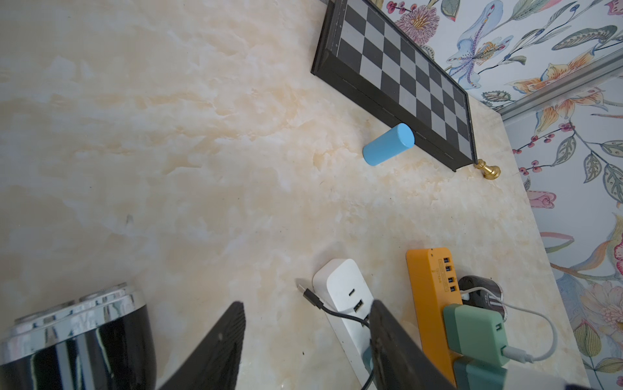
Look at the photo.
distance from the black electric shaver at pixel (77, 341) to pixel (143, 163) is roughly 108 mm
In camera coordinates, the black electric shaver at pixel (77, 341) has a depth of 106 mm.
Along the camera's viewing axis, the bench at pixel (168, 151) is 178 mm out.
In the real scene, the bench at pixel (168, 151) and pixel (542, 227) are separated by 859 mm, point to point.
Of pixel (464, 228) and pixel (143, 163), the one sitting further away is pixel (464, 228).
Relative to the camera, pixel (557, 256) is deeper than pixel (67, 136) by 411 mm.
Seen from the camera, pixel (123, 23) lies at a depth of 188 mm.
